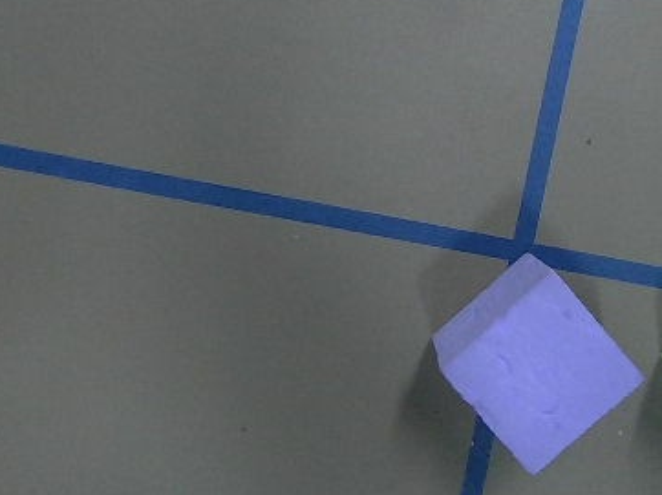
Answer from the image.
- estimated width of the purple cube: 60mm.
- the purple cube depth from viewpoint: 336mm.
